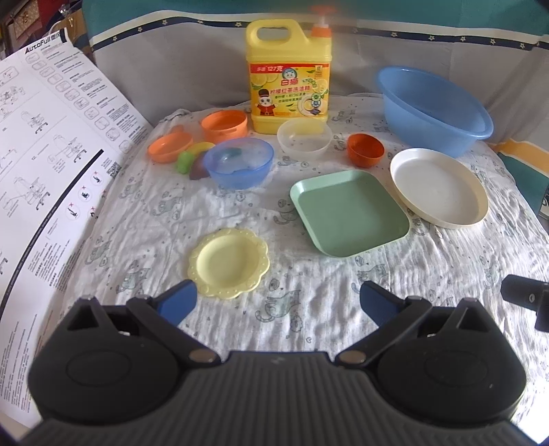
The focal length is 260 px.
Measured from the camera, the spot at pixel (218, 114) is 49.5 cm away.
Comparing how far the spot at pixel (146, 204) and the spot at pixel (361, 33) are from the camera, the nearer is the spot at pixel (146, 204).
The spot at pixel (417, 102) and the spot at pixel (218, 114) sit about 47.9 cm from each other.
